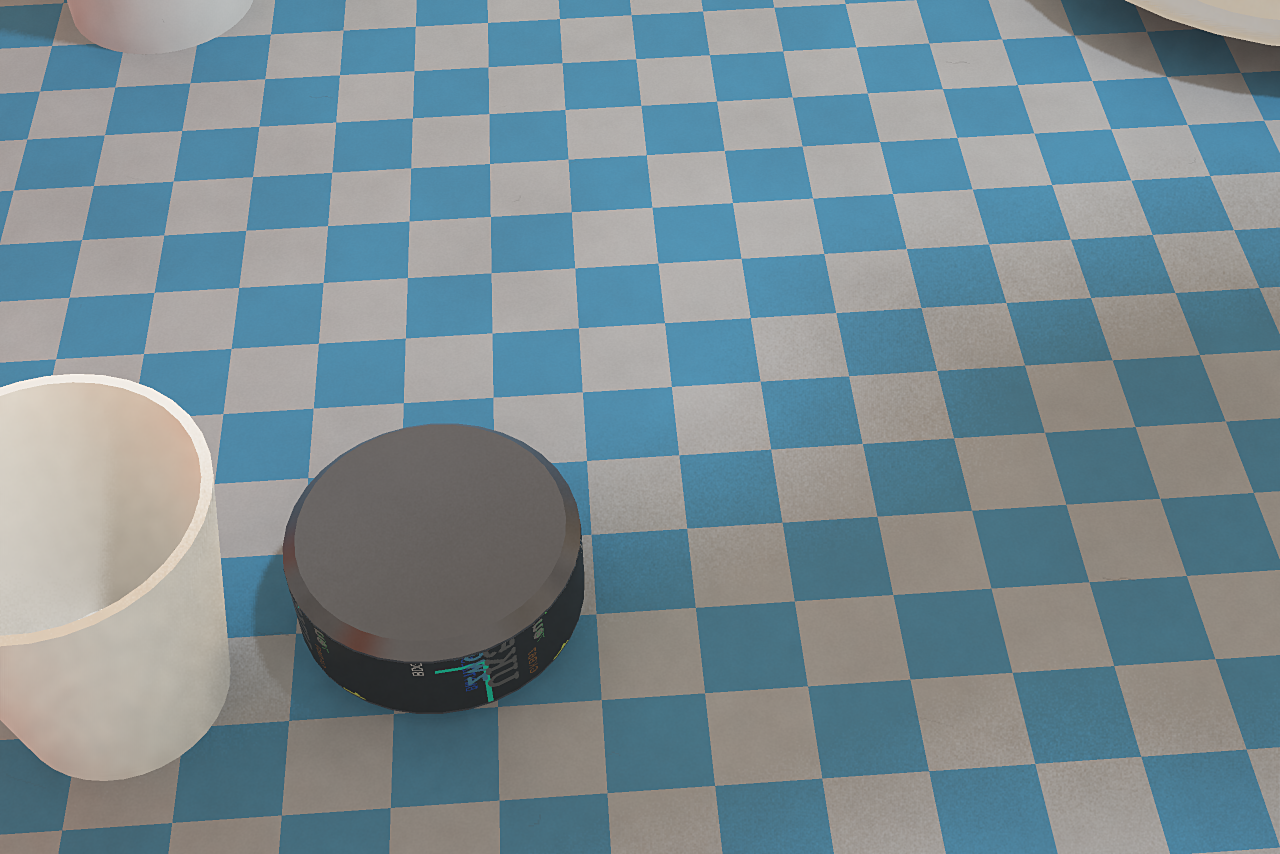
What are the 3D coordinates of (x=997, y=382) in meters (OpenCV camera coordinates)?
(0.118, -0.015, 0.556)

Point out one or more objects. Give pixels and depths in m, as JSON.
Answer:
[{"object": "can", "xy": [436, 567], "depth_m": 0.467}]

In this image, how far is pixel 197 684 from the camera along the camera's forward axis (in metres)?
0.452

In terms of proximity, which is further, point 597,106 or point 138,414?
point 597,106

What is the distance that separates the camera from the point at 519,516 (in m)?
0.479

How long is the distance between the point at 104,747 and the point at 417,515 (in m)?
0.104

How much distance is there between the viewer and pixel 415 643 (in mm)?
452

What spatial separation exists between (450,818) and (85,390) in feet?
0.495

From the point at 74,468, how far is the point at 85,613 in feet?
0.179

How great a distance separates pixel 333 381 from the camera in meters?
0.561

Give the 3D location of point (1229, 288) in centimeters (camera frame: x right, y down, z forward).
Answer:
(20.5, -4.8, 58.4)

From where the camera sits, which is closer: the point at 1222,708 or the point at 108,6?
the point at 1222,708

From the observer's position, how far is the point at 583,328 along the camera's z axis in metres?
0.576

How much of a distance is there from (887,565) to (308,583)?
0.566 ft

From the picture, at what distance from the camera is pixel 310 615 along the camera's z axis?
0.461 m

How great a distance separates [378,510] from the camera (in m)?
0.481

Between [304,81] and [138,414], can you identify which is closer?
[138,414]

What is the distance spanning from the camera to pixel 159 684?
0.434 m
